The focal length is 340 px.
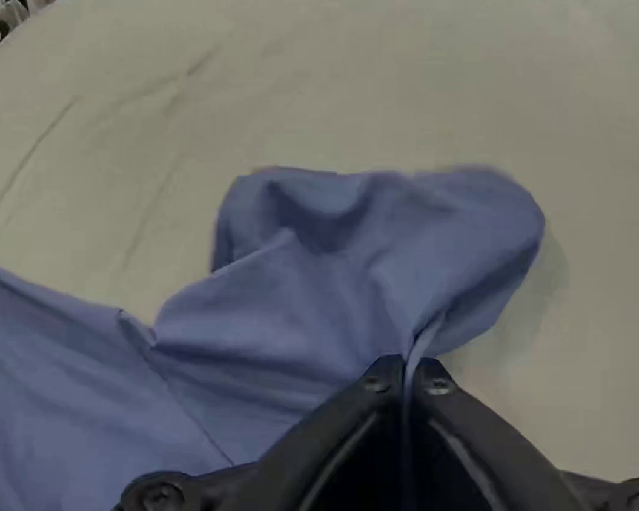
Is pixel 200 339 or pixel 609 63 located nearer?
pixel 200 339

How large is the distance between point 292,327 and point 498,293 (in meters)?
0.083

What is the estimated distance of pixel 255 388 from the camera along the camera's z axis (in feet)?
0.414

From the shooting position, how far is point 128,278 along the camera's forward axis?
178mm

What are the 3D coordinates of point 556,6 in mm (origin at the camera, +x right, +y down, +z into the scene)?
(308, -346, 307)

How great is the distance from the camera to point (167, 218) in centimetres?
19.4

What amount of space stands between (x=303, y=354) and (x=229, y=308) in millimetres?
35

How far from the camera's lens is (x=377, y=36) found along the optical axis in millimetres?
274

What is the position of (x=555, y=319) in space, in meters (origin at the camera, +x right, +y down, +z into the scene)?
(0.108, 0.034, 0.133)

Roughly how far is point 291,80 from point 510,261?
0.211m

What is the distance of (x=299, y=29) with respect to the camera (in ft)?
0.973

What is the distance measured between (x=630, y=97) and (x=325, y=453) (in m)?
0.361

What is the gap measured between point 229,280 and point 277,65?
0.207m

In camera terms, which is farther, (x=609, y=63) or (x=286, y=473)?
(x=609, y=63)

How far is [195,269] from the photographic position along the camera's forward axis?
0.175m

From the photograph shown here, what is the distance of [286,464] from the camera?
6.9 cm

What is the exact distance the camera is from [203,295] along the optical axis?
0.459ft

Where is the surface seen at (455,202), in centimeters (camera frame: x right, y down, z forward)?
(5.7, -2.2, 13.6)

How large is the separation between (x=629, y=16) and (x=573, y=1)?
0.115 meters

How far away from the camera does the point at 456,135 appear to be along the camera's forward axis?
0.197 metres

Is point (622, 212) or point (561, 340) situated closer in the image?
point (561, 340)

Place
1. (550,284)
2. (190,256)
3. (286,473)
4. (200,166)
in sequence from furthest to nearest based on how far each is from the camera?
(200,166), (190,256), (550,284), (286,473)

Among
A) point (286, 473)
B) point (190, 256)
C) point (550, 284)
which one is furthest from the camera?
point (190, 256)
